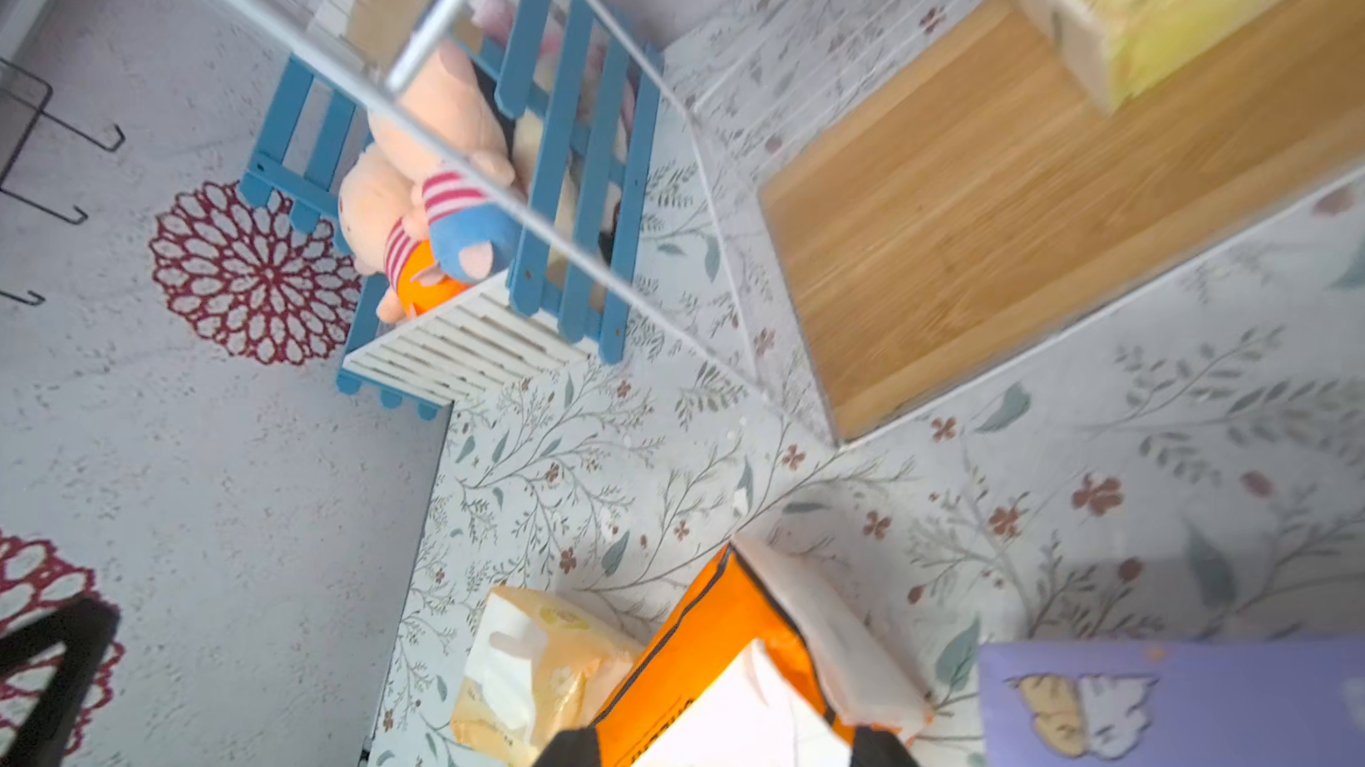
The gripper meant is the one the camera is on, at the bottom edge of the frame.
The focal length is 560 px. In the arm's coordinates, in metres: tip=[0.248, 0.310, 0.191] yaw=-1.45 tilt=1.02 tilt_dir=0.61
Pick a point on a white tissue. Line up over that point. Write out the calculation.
White tissue: at (722, 738)
Spot straight below the gripper: (994, 728)
Offset right in the image ≈ -0.084 m
Offset up in the image ≈ -0.004 m
Image right, in the arm's axes = (cos(yaw), sin(yaw)) = (cos(-1.45), sin(-1.45)) = (0.121, -0.993)
Image up, in the arm's axes = (-sin(yaw), cos(yaw)) = (0.993, 0.121)
Move = offset right × image right + offset up × image up = -0.084 × (0.121, -0.993) + (-0.004) × (0.993, 0.121) = (-0.014, 0.083) m
Goal = tip + move = (0.248, 0.310) + (-0.014, 0.083) = (0.234, 0.393) m
Length of the move = √((-0.014)² + 0.083²) = 0.084 m
Lined up already (within 0.02 m)? 0.084 ≥ 0.02, so no
